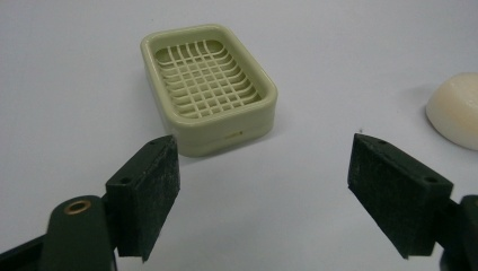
**Relative to the camera, where is the cream-white round soap ball? Axes are x right, y down, z forward; units are cm.**
16.9, -2.4, 19.2

